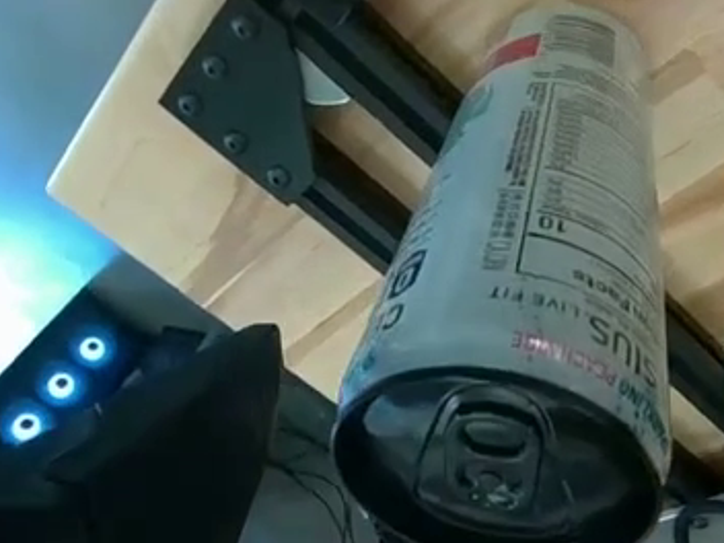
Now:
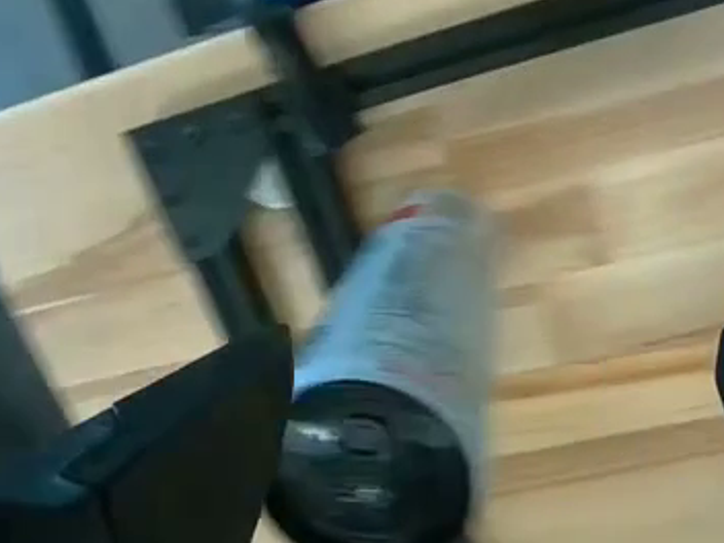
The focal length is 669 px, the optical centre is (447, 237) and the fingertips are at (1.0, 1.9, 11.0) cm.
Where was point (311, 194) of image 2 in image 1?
[367, 70]
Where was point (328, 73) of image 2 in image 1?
out of view
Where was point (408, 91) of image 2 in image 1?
out of view
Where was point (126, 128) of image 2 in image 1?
[162, 92]
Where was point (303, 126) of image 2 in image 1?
out of view
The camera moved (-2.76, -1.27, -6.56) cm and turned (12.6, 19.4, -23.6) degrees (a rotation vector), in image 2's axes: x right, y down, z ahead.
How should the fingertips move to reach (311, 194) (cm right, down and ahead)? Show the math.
Match in image 1: (367, 70)
Lens distortion: small
With the camera's turn undone = (367, 70) rotated by (-12.6, -19.4, 23.6) degrees = (182, 143)
Parallax in x = 182 − 311 = -129 px
Pixels from centre = 182 − 447 = -265 px
Depth = (focal length × move right − pixels from centre × move ahead) / parallax = (669 × (-2.76) − (-265) × (-6.56)) / (-129) = (-1846.44 − 1738.4) / (-129) = -3584.84 / (-129) = 27.8 cm
Right of the camera = (x − centre x) × depth / focal length = (311 − 447) × 27.8 / 669 = -5.7 cm
Down from the camera = (y − centre y) × depth / focal length = (194 − 237) × 27.8 / 669 = -1.8 cm
Offset = (right, down, depth) − fingertips = (-5.7, -1.8, 27.8) − (1.0, 1.9, 11.0) = (-6.7, -3.7, 16.8) cm
Between the fingers? no
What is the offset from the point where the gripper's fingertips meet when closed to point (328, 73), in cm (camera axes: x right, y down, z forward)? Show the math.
Match in image 1: out of view, so can't triangulate
Estimated depth ≈ 25.7 cm
Right of the camera = (x − centre x) × depth / focal length = (328 − 447) × 25.7 / 669 = -4.6 cm
Down from the camera = (y − centre y) × depth / focal length = (73 − 237) × 25.7 / 669 = -6.3 cm
Offset = (right, down, depth) − fingertips = (-4.6, -6.3, 25.7) − (1.0, 1.9, 11.0) = (-5.6, -8.2, 14.7) cm
Between the fingers? no
